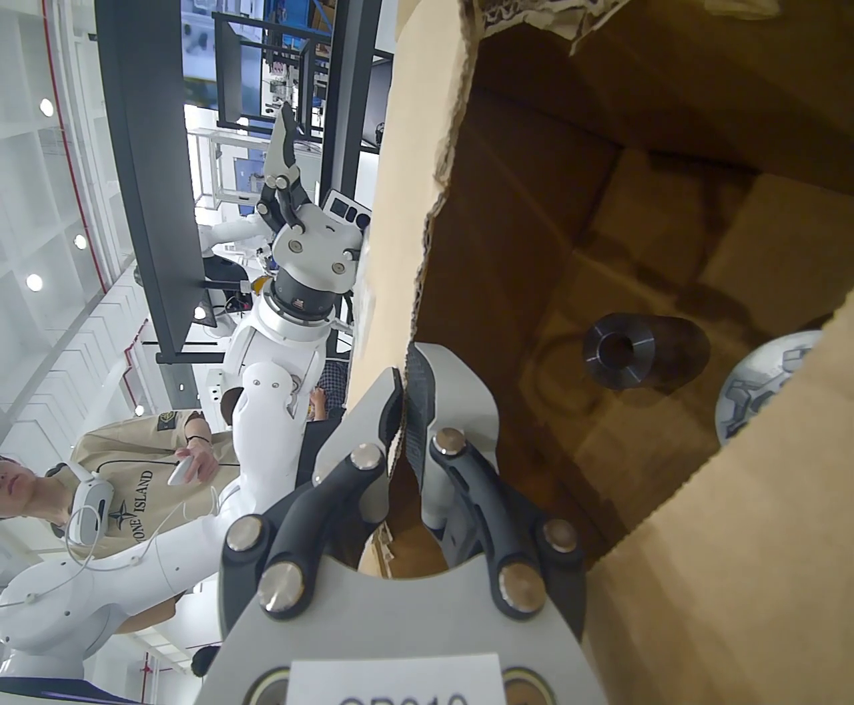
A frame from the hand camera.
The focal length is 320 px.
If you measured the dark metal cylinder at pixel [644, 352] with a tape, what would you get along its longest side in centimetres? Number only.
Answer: 6.3
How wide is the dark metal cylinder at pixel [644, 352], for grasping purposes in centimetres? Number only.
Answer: 3.6
